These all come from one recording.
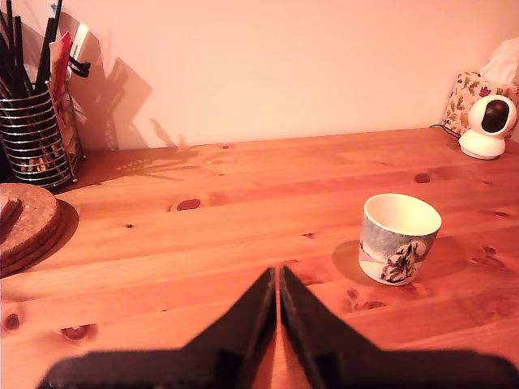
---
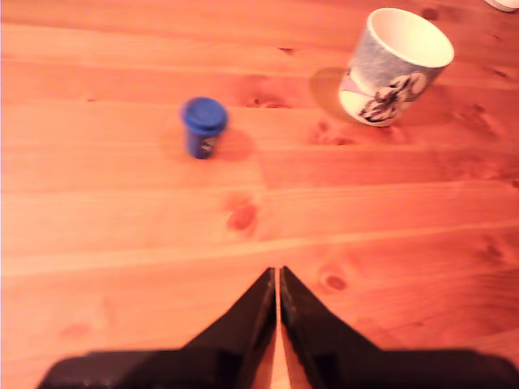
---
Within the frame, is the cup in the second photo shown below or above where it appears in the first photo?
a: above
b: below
a: above

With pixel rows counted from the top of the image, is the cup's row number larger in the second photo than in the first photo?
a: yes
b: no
b: no

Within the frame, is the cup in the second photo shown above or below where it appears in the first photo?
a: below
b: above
b: above

